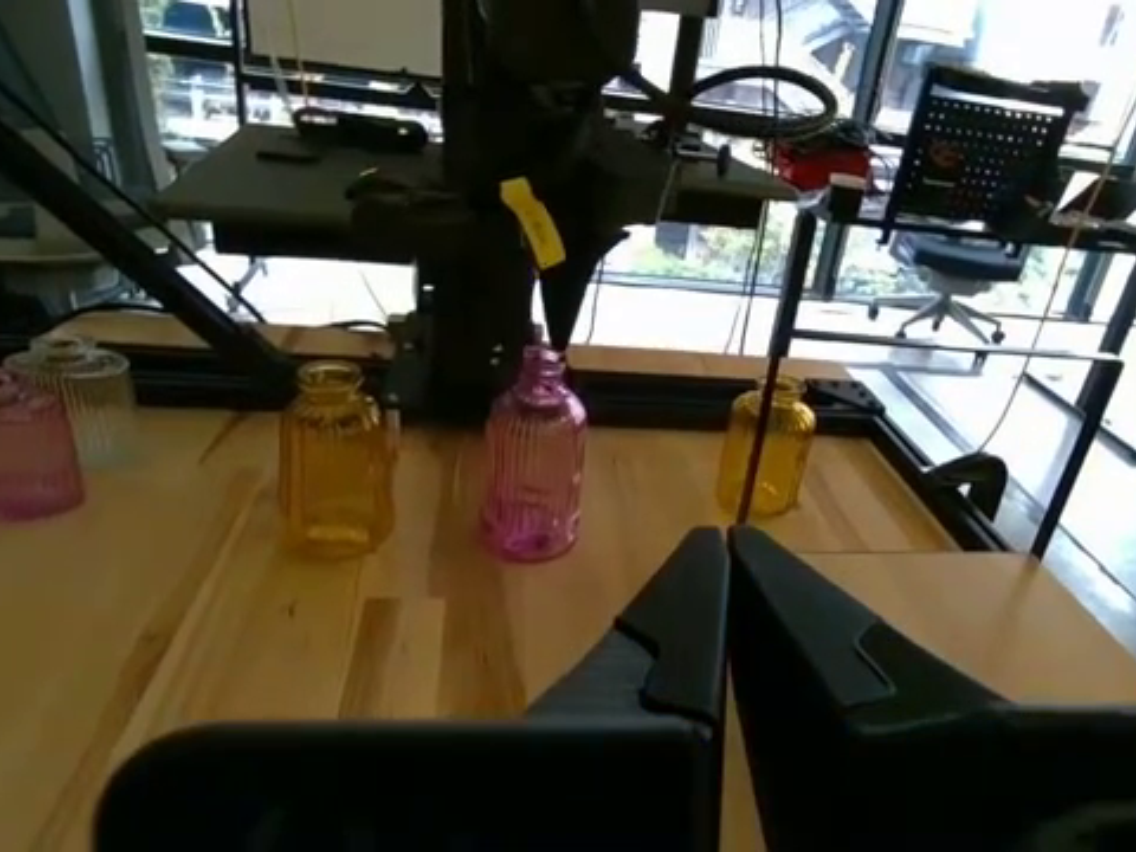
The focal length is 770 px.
Query: how big is the amber vase at <339, 436> lengthwise
Reply in plain English.
Result: It's 4.5 inches long.
Query: I'm wondering whether the ribbed pink vase at <538, 422> is less wide than 6 inches. Answer yes or no.
Result: Yes
Query: Quick one: depth of the ribbed pink vase at <538, 422>? Reply in plain English.
Result: Its depth is about 18.0 inches.
